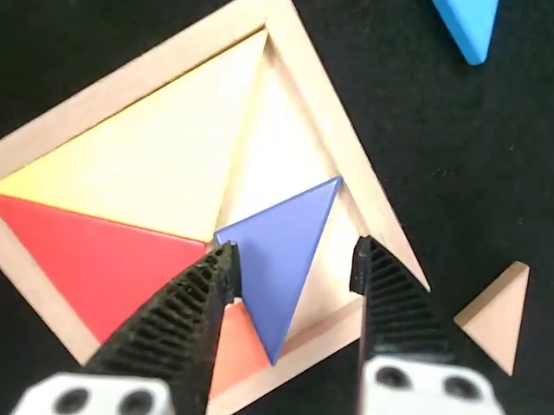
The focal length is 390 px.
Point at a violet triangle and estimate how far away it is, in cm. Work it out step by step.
Pixel: (281, 260)
Endpoints: (214, 237), (308, 271)
Size in pixels = √((308 - 214)² + (271 - 237)²) = 100 px
Actual size ≈ 3.7 cm
Depth = focal length × actual size / size in pixels = 390 × 3.7 / 100 = 14.4 cm
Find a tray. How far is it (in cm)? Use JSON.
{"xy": [346, 156], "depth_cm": 14.6}
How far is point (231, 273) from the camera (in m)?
0.122
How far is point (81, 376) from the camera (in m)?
0.076
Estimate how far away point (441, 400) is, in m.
0.072
